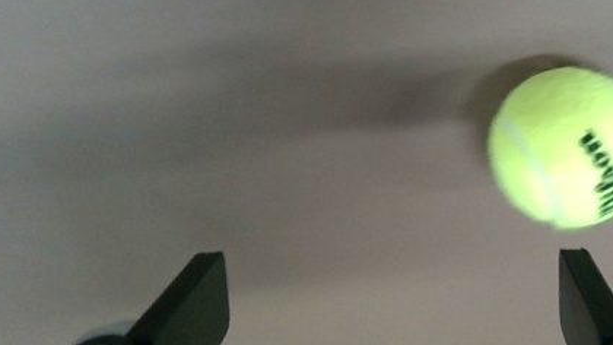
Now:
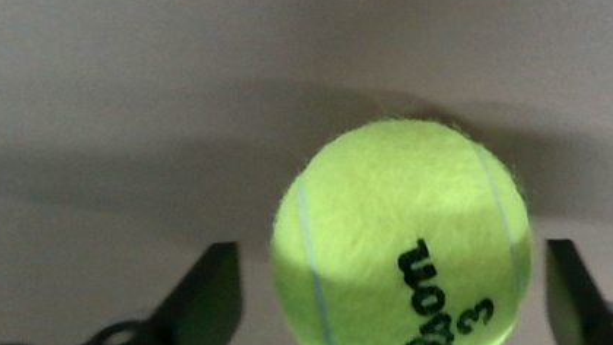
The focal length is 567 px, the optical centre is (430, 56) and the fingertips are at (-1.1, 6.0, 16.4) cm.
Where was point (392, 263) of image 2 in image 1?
[575, 144]
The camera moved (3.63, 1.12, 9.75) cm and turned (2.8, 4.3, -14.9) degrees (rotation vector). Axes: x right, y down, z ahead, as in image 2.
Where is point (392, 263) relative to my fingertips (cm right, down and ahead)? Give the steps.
In image 1: (575, 144)
Lens distortion: small
Without the rotation = (575, 144) rotated by (-2.8, -4.3, 14.9) degrees = (501, 200)
Parallax in x = 501 − 392 = 109 px
Pixels from centre = 501 − 430 = 71 px
Depth = (focal length × move right − pixels from centre × move ahead) / parallax = (567 × 3.63 − 71 × 9.75) / 109 = (2058.21 − 692.25) / 109 = 1365.96 / 109 = 12.5 cm
Right of the camera = (x − centre x) × depth / focal length = (392 − 430) × 12.5 / 567 = -0.8 cm
Down from the camera = (y − centre y) × depth / focal length = (263 − 56) × 12.5 / 567 = 4.6 cm
Offset = (right, down, depth) − fingertips = (-0.8, 4.6, 12.5) − (-1.1, 6.0, 16.4) = (0.3, -1.4, -3.9) cm
Would the fingertips close on that exact spot? maybe
